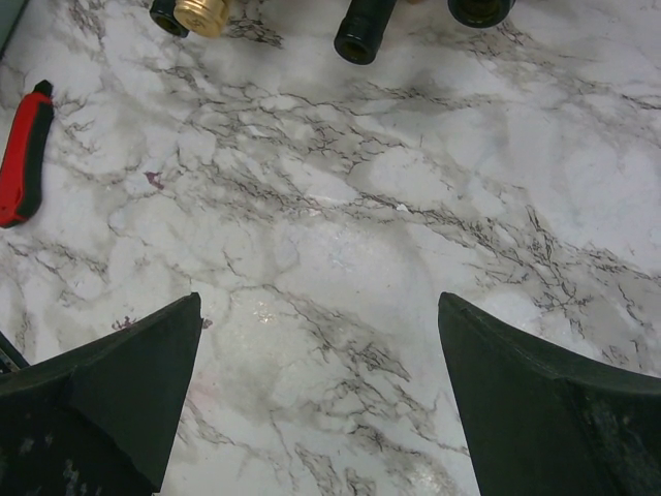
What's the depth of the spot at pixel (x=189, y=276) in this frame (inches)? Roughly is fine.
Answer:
I'd say 14 inches.
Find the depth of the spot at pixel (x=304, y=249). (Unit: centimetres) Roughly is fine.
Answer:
I'd say 33 centimetres.
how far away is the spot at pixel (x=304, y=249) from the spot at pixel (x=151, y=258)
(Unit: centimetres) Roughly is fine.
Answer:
~14 centimetres
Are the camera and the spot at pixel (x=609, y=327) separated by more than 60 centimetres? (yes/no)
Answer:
No.
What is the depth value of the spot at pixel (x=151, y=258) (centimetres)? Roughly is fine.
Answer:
I'd estimate 36 centimetres.
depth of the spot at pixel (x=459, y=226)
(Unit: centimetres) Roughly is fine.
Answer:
Roughly 31 centimetres.
